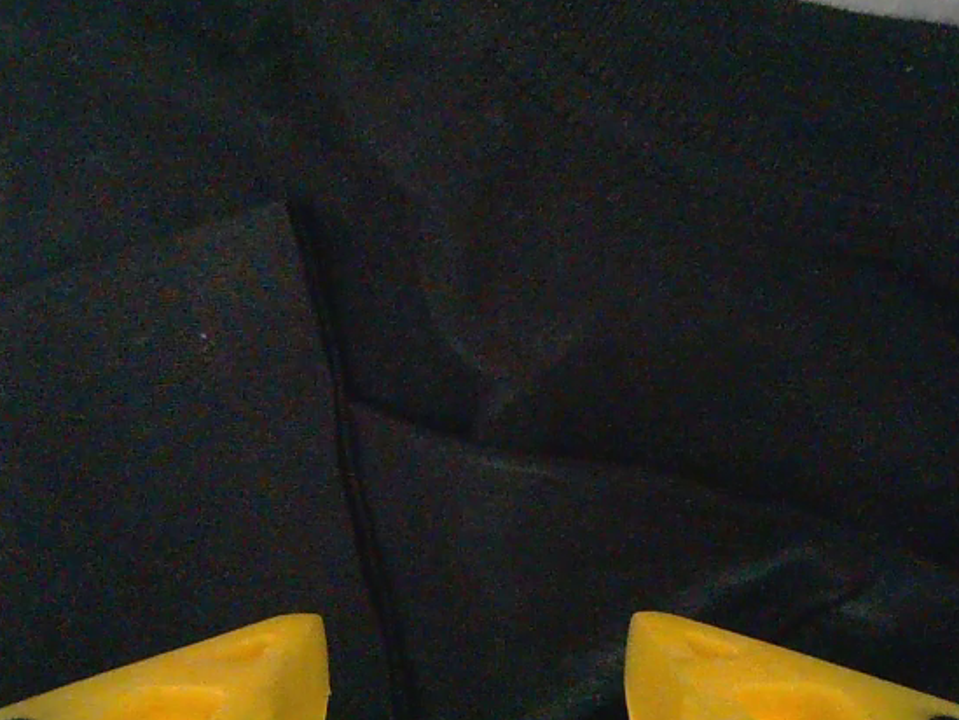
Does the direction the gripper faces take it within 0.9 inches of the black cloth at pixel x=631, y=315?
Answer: No.
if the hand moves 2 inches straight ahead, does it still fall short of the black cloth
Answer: No.
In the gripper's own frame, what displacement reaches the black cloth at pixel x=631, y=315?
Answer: Right by 0.9 inches / up by 1.5 inches / forward by 1.0 inches.
